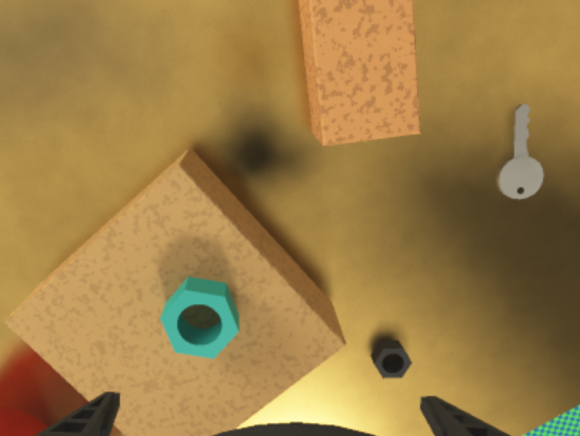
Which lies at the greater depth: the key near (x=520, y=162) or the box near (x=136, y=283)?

I think the key.

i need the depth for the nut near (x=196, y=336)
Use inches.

Its depth is about 11 inches.

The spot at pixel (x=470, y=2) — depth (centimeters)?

30 centimeters.

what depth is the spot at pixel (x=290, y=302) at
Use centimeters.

That's 28 centimeters.

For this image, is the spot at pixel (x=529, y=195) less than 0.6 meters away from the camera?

Yes

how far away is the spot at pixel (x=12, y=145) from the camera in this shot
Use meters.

I'd estimate 0.30 meters.

